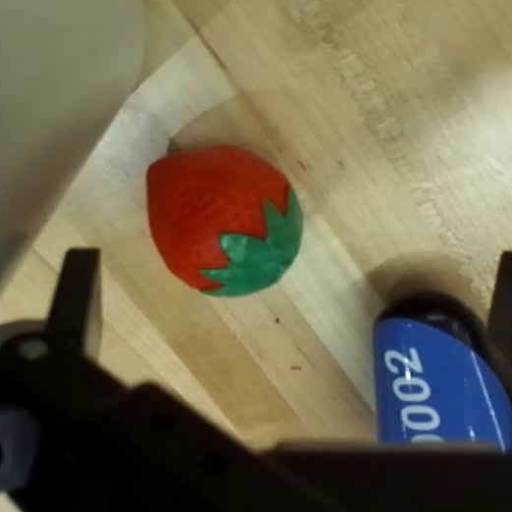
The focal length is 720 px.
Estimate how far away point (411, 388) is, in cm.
21.4
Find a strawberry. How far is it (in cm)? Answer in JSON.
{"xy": [214, 208], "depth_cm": 19.8}
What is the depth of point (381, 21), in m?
0.20
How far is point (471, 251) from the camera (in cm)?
22.0
